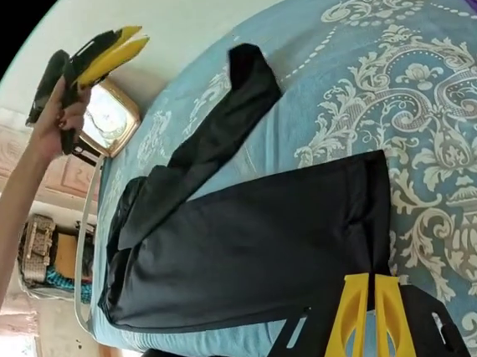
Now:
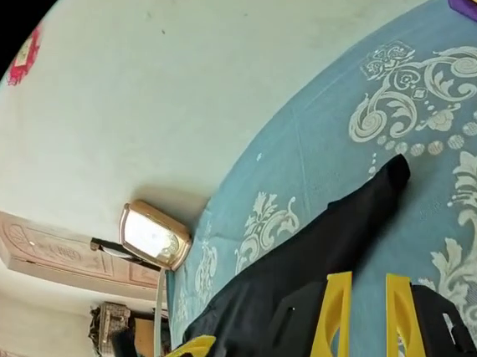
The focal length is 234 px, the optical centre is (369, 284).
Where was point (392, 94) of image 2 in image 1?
[358, 2]
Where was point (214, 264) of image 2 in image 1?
[166, 123]
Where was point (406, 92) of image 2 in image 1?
[368, 2]
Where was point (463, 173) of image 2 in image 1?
[388, 31]
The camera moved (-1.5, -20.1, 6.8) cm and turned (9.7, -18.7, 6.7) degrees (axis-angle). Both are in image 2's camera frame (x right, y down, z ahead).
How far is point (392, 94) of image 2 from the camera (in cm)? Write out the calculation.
In image 1: (358, 2)
Lens distortion: too large to triangulate
Depth by eye ~ 21.8 cm
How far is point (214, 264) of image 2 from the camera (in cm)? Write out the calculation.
In image 1: (166, 123)
Lens distortion: too large to triangulate
Depth by eye ~ 45.4 cm
